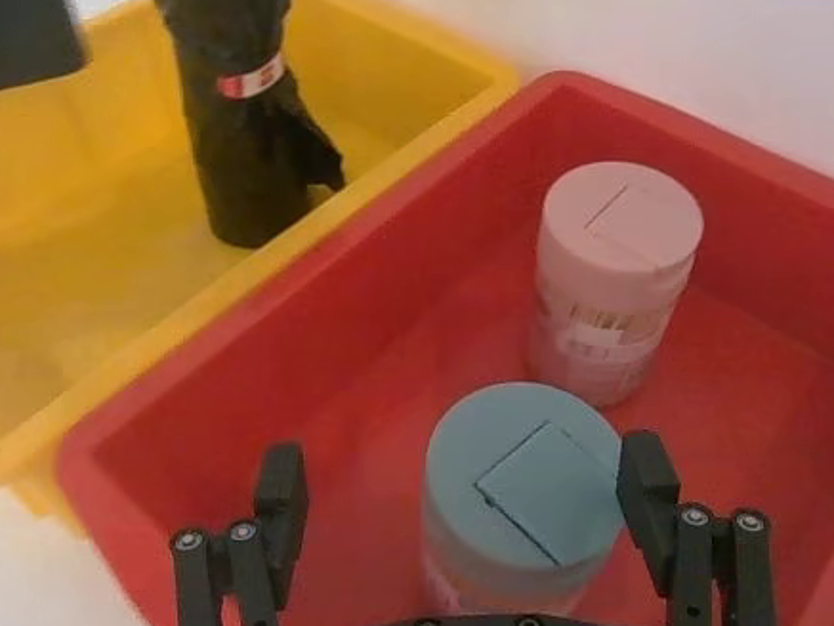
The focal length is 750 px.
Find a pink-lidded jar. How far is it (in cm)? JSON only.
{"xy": [613, 279], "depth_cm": 22.2}
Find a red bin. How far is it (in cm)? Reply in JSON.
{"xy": [296, 359], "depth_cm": 24.8}
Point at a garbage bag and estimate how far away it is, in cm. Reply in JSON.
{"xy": [229, 52], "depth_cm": 25.2}
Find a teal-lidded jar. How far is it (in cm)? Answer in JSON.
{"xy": [518, 491], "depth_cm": 17.2}
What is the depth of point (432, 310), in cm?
30.5
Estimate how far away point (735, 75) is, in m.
0.276
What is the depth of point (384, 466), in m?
0.265
